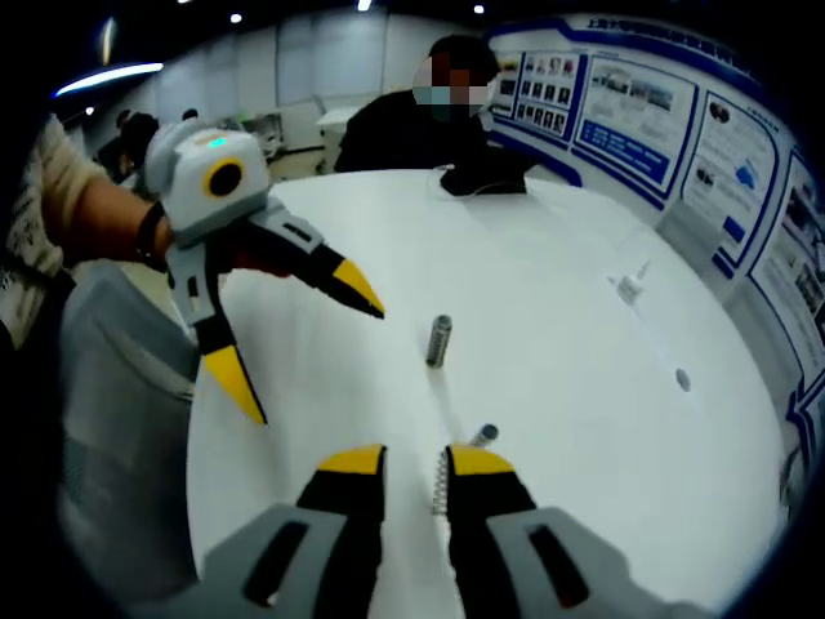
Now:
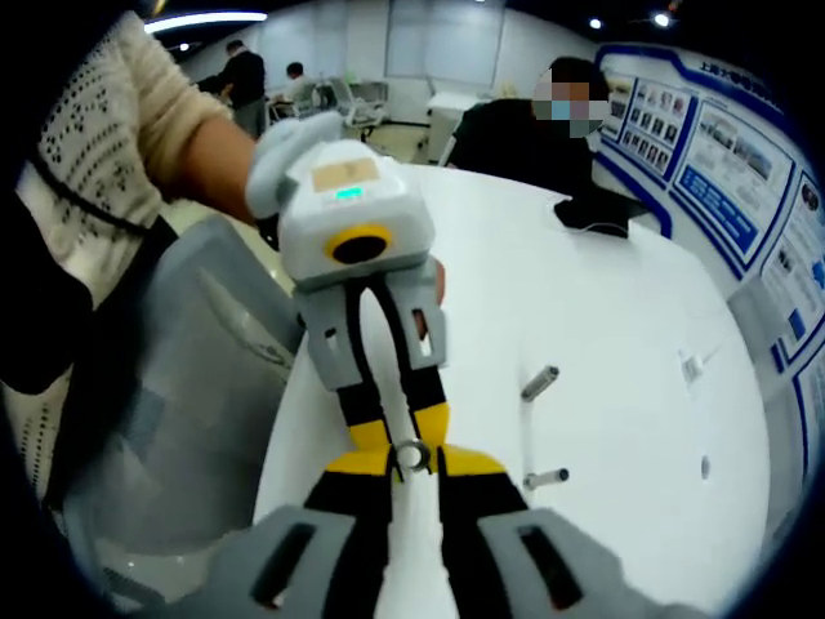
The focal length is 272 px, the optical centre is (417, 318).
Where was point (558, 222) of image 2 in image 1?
[446, 193]
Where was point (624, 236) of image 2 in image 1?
[521, 191]
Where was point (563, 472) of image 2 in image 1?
[490, 429]
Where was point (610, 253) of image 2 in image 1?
[509, 210]
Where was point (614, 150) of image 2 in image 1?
[509, 125]
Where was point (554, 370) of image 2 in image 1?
[445, 319]
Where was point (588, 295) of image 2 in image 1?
[487, 250]
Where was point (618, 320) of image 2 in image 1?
[527, 265]
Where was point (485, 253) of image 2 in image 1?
[368, 238]
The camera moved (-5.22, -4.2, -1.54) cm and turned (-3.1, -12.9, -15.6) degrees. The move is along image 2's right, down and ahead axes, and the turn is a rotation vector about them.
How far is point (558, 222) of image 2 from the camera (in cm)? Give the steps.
In image 1: (446, 193)
Lens distortion: too large to triangulate
Depth by eye ~ 49.0 cm
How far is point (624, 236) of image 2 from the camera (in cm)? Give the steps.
In image 1: (521, 191)
Lens distortion: too large to triangulate
Depth by eye ~ 50.6 cm
